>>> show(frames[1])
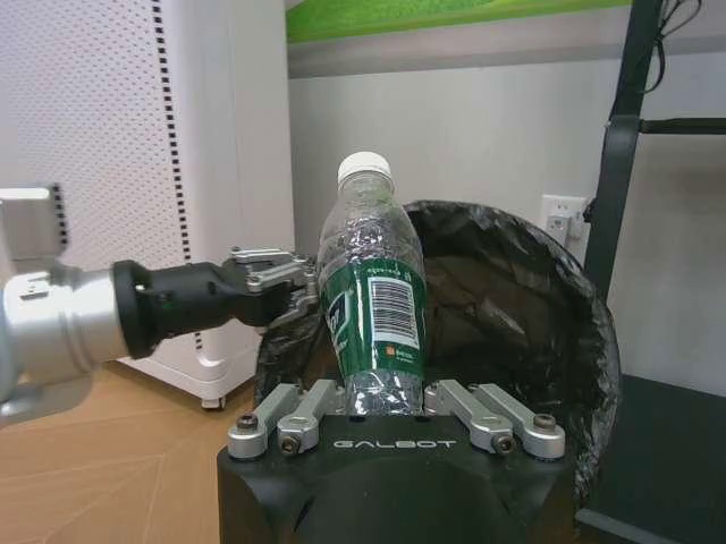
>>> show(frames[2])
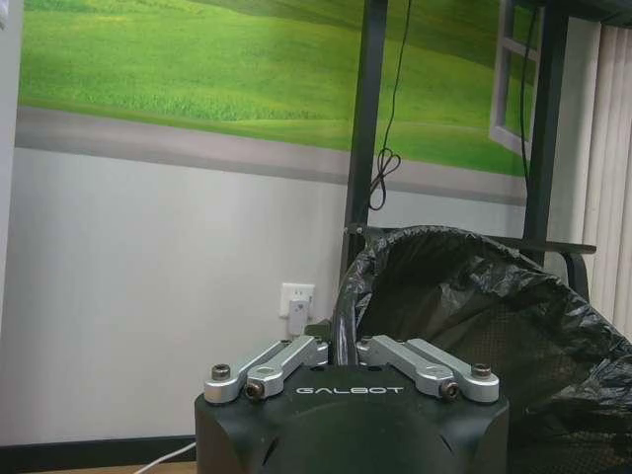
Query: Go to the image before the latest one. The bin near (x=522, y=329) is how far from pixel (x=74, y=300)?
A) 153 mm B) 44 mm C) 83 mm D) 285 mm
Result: D
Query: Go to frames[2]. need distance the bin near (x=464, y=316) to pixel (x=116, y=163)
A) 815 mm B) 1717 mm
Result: A
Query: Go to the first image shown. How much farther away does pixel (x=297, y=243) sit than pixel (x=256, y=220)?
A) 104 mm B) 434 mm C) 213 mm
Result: B
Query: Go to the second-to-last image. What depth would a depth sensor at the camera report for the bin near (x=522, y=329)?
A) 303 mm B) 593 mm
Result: A
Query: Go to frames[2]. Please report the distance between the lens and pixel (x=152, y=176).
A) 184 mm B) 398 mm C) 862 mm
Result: C
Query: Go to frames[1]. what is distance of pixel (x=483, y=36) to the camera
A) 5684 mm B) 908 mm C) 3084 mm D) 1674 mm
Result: B
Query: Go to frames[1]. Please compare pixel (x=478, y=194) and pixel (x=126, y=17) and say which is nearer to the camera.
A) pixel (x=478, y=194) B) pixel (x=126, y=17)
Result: B
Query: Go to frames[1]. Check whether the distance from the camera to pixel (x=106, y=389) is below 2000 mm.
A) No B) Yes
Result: B
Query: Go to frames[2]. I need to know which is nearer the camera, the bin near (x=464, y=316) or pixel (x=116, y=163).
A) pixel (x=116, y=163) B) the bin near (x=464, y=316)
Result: B
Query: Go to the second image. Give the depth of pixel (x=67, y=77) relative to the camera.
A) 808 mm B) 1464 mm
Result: A
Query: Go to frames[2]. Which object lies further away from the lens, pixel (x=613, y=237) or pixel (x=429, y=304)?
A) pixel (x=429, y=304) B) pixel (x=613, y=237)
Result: B
